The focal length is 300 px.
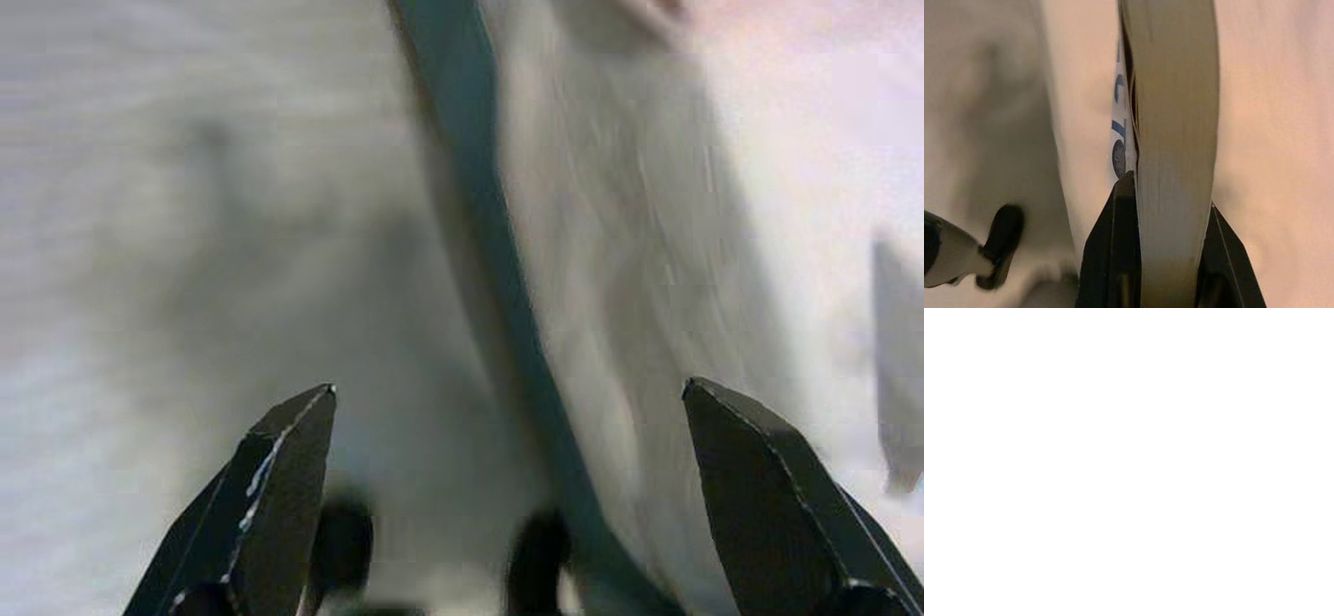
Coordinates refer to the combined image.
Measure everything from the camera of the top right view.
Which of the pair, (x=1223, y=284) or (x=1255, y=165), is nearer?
(x=1223, y=284)

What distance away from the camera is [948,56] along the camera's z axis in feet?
2.843

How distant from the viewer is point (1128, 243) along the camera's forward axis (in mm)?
68

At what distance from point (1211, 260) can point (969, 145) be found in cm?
90.4

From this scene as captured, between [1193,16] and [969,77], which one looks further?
[969,77]

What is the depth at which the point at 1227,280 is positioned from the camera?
0.063 metres

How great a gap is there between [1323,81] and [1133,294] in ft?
0.830

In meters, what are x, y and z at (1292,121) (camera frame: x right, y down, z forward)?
(0.129, -0.026, 0.233)

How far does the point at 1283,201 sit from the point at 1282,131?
0.055 m

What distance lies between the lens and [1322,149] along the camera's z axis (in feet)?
0.736

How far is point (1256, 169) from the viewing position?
0.733 feet

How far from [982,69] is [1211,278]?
3.046ft

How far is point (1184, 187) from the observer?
0.198 ft

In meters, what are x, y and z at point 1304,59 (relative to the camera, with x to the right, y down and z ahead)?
(0.148, -0.079, 0.247)

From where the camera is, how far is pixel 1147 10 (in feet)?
0.191

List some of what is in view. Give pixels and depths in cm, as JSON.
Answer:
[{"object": "book", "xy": [1175, 119], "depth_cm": 5.9}]

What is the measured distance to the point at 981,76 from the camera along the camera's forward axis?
2.740 feet

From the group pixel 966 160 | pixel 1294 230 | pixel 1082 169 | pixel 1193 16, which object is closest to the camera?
pixel 1193 16
